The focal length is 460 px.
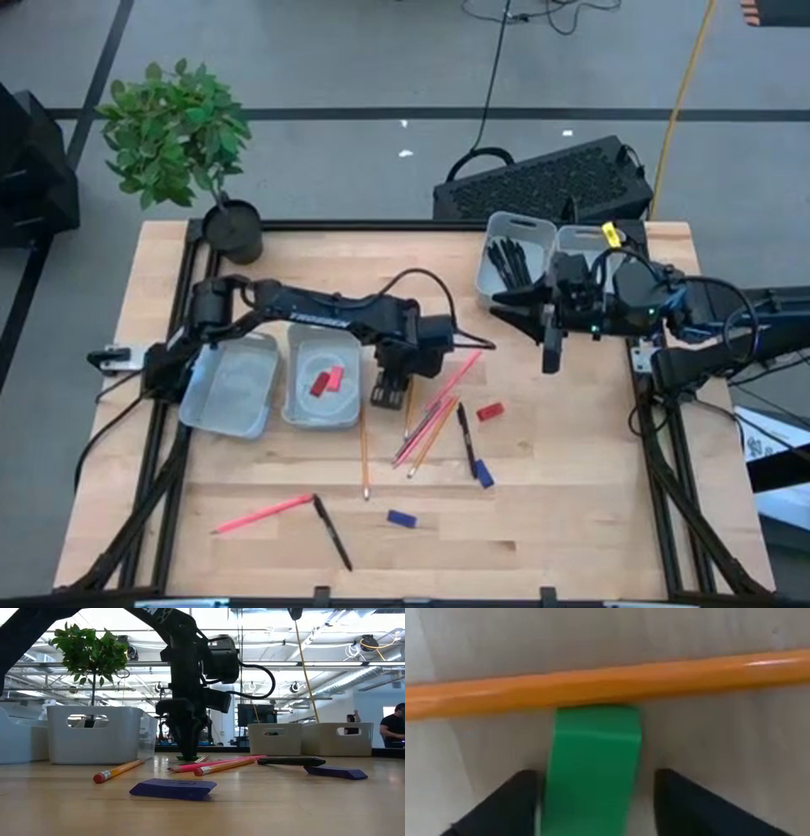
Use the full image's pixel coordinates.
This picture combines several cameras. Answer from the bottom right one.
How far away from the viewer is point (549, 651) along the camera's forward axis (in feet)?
0.30

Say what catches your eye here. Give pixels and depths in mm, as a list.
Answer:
- green eraser [586,807]: 93 mm
- orange pencil [666,681]: 95 mm

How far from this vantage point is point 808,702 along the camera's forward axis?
10.3 centimetres

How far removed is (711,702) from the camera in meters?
0.10

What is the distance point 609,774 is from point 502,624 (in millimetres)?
37

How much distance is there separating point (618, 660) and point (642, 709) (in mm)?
12

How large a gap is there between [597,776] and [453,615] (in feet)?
0.14

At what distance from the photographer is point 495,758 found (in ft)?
0.32

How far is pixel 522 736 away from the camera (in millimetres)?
97

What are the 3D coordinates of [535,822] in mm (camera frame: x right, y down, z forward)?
(-15, 21, 93)

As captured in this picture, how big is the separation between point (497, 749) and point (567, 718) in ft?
0.06

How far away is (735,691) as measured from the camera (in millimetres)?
100

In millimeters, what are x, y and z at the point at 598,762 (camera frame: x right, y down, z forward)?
(-2, 8, 90)

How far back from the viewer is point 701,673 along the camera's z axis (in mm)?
96

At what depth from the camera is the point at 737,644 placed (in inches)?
3.85
